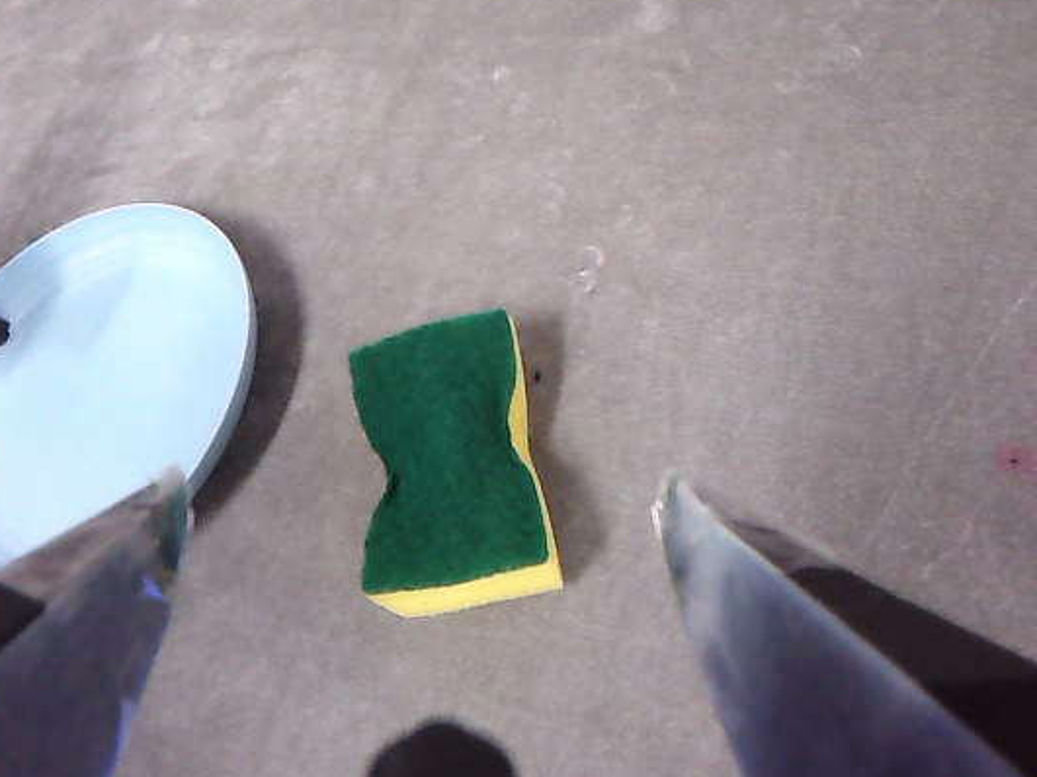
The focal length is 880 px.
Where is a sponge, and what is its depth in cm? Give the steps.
Position in the image: (461, 539)
Opposite edges: (414, 329), (466, 605)
Size in the image = √((466 - 414)² + (605 - 329)²) = 281 px
Physical size ≈ 10.1 cm
Depth = focal length × physical size / size in the image = 880 × 10.1 / 281 = 31.6 cm
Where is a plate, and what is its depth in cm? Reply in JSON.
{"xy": [120, 377], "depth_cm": 42.5}
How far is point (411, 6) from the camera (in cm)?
48.3
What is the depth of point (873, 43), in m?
0.357
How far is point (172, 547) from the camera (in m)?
0.121
